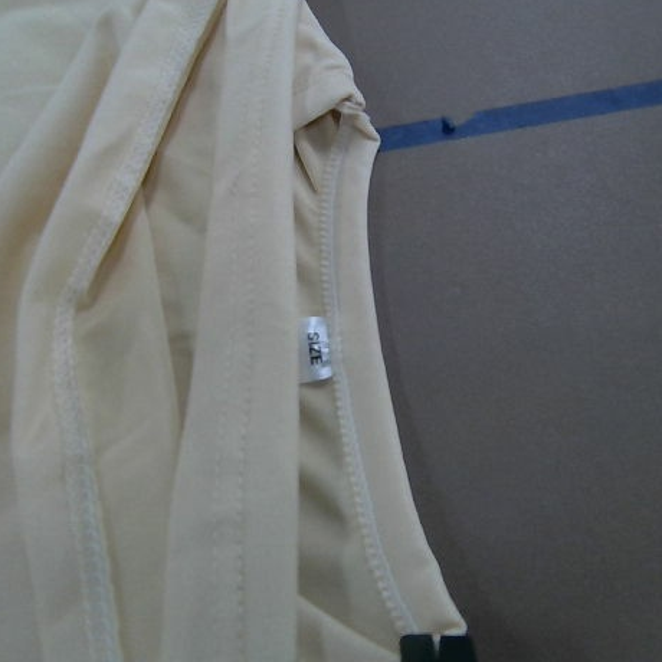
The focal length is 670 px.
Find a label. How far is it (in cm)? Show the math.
Location: (314, 350)
Edge pixels: (316, 317), (316, 383)
Size in pixels = 383 - 317 = 66 px
Physical size ~ 2.0 cm
Depth = focal length * physical size / size in pixels = 670 * 2.0 / 66 = 20.3 cm
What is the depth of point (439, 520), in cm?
18.0
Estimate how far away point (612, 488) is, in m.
0.18
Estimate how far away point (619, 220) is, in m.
0.21
